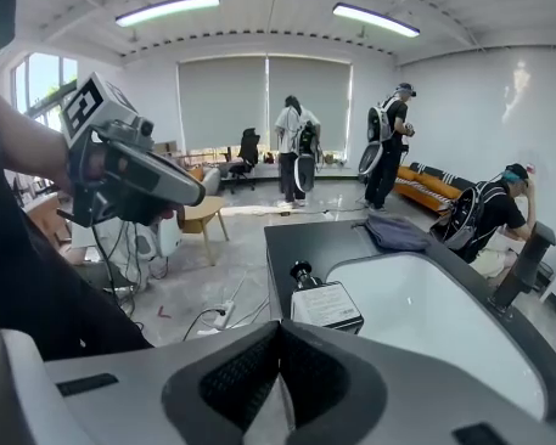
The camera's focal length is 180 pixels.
Input: Which lies at a shorter distance from the camera: the spot at pixel (x=124, y=209) or the spot at pixel (x=224, y=157)? Answer in JSON.
Output: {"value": "spot at pixel (x=124, y=209)"}
Input: how far is it the spot at pixel (x=359, y=214) to the spot at pixel (x=296, y=83)
Use meters. Answer in JSON.
Output: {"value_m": 2.78}
Input: Looking at this photo, what's the depth of the spot at pixel (x=296, y=83)? Use meters. Answer in JSON.
Output: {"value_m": 3.07}
Input: I'd like to know which is nearer the camera: the spot at pixel (x=359, y=214) or the spot at pixel (x=237, y=150). Answer in JSON.
Output: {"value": "spot at pixel (x=359, y=214)"}
Input: Distance from the spot at pixel (x=124, y=209) to the spot at pixel (x=358, y=127)? Use meters. Answer in JSON.
Output: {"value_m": 4.25}
Input: Depth reading at the spot at pixel (x=358, y=127)? Use meters. Answer in JSON.
Output: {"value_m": 3.45}
Input: Less than 0.97 m from the camera: is that where the spot at pixel (x=313, y=131) is? Answer in JSON.
Output: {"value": false}
